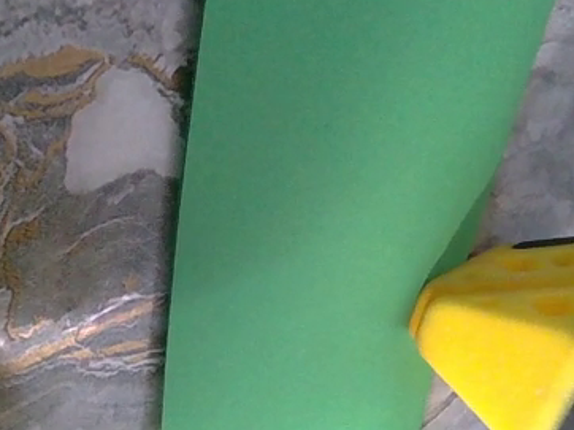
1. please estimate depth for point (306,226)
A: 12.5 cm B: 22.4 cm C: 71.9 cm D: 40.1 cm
A
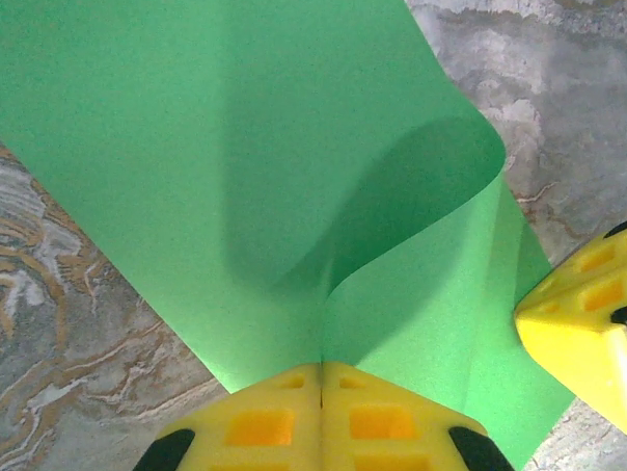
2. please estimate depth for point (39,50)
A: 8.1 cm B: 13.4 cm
A
